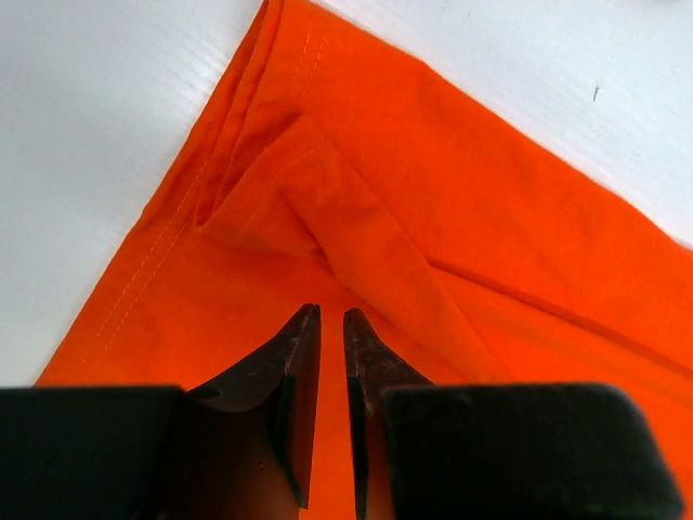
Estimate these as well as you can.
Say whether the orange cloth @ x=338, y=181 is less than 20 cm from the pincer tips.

yep

